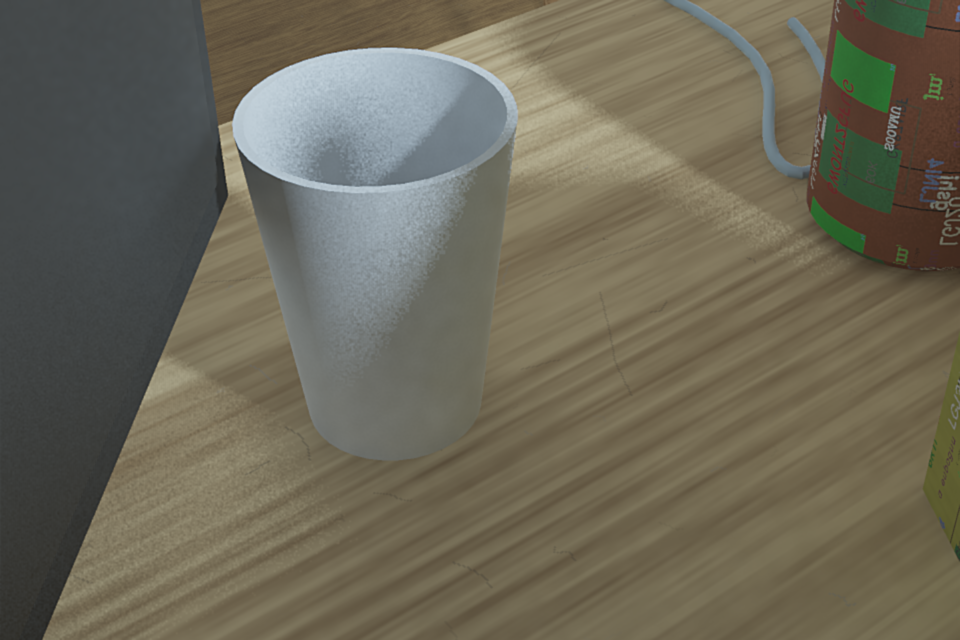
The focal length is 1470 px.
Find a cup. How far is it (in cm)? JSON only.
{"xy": [383, 251], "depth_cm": 40.8}
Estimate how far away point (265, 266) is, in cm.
55.5
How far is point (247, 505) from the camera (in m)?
0.46
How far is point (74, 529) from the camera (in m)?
0.32
